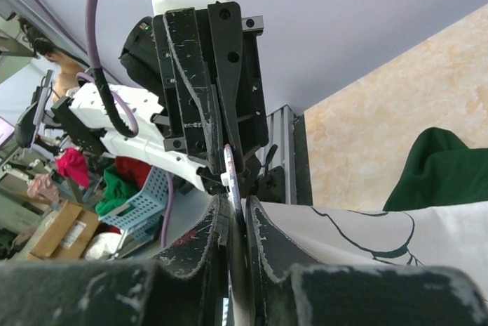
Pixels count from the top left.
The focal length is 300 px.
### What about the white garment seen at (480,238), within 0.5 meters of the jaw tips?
yes

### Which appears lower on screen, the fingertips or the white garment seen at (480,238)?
the white garment seen at (480,238)

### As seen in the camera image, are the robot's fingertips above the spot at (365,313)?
yes

